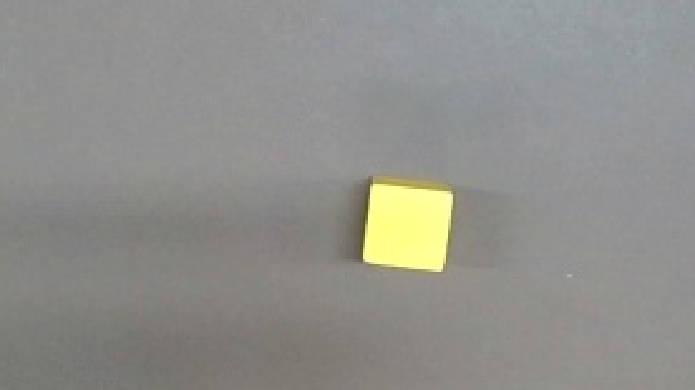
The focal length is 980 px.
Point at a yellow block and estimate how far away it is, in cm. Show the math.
Position in the image: (409, 212)
Edge pixels: (402, 268), (413, 183)
Apparent size = √((413 − 402)² + (268 − 183)²) = 86 px
Physical size ≈ 5.2 cm
Distance = focal length × physical size ÷ apparent size = 980 × 5.2 ÷ 86 = 59.3 cm
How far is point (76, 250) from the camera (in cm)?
63.7
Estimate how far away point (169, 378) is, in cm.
64.9
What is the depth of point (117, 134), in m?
0.626
